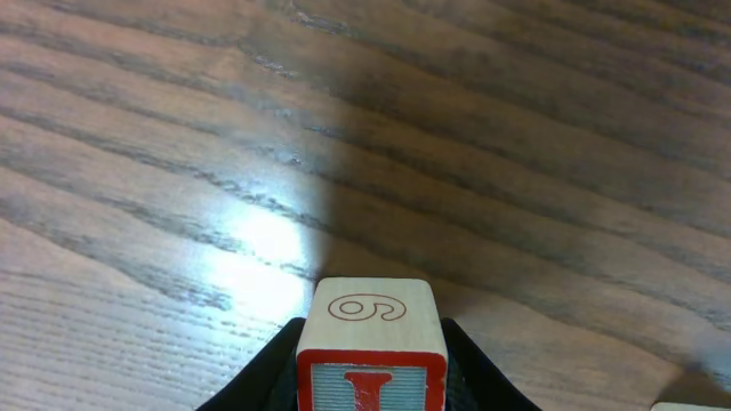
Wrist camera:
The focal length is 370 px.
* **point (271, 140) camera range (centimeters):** 9.0
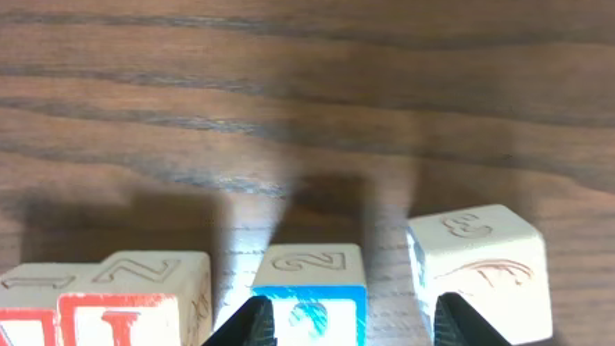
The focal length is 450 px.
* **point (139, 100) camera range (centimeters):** 13.7
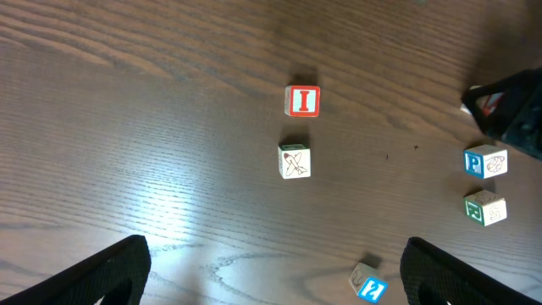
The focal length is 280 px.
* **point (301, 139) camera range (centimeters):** 31.3
